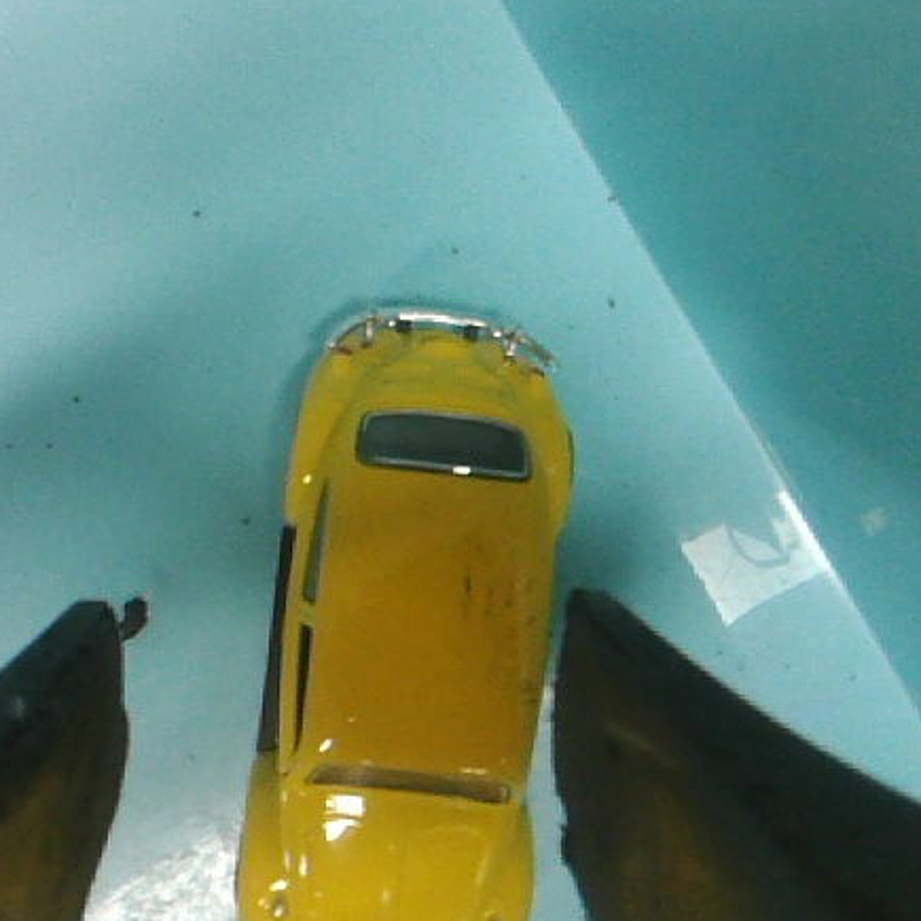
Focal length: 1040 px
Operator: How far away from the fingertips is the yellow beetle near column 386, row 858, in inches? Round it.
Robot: 2in
